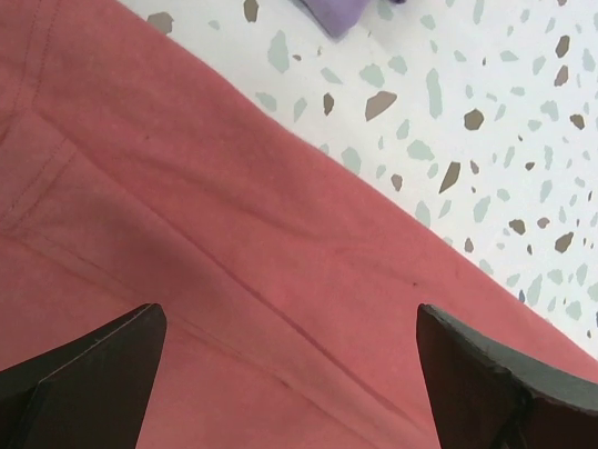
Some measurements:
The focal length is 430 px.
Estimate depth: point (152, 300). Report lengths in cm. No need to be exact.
~22 cm
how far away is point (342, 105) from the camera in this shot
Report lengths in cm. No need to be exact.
~26 cm
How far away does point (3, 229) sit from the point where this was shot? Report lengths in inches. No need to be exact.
~8 in
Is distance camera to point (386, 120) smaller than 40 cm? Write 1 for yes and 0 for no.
1
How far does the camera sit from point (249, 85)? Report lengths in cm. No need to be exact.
~24 cm
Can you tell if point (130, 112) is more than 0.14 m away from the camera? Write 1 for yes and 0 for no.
1
